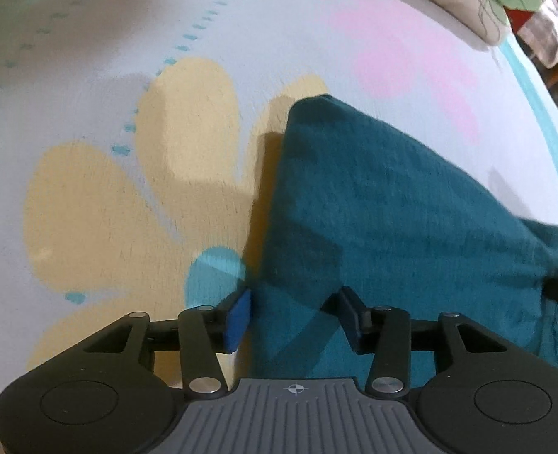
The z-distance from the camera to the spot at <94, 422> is 4.4 centimetres.
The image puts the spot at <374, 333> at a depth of 9.5 centimetres.
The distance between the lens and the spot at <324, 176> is 15.7 centimetres.
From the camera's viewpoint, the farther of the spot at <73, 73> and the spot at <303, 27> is the spot at <303, 27>.
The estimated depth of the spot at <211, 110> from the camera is 18.9 centimetres.
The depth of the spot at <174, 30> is 21.3 centimetres.
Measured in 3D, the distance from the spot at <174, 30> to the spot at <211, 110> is 10.4 centimetres.
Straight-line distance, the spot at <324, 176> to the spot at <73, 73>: 19.8 centimetres.
